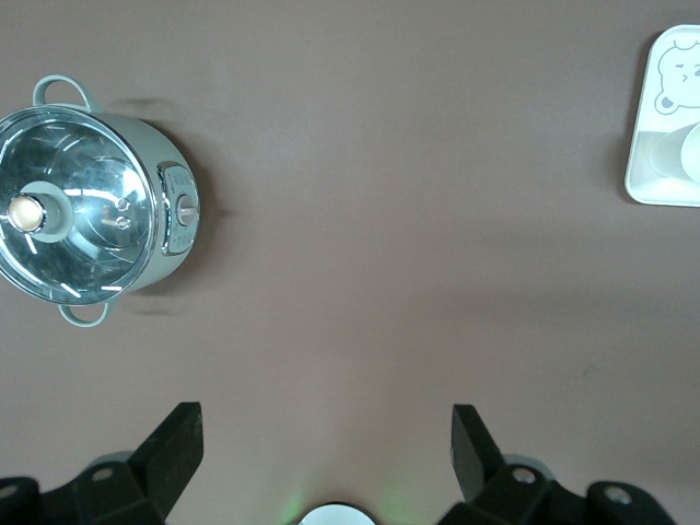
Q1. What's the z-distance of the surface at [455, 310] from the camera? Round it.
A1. Around 63 centimeters.

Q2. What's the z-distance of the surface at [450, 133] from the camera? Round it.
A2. Around 58 centimeters.

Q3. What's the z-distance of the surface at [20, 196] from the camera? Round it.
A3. Around 45 centimeters.

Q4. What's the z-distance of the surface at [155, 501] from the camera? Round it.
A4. Around 12 centimeters.

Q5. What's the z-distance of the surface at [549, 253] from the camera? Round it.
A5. Around 61 centimeters.

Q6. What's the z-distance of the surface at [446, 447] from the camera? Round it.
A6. Around 68 centimeters.

